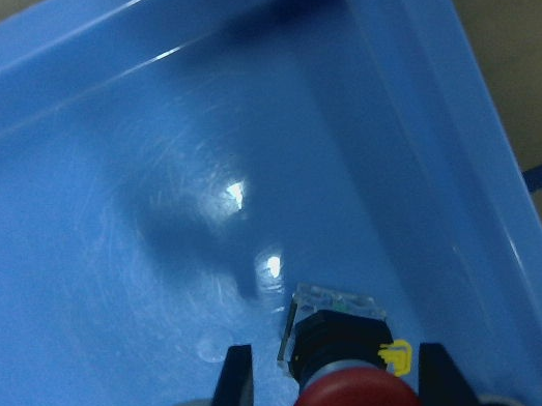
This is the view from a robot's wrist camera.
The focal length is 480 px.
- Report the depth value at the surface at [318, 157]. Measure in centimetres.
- 18.9 centimetres
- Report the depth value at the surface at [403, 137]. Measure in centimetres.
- 18.7 centimetres
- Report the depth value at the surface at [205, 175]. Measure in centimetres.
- 19.2 centimetres
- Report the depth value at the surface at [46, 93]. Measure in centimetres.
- 18.3 centimetres
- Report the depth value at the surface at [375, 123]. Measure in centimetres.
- 18.6 centimetres
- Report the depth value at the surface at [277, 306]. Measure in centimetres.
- 20.1 centimetres
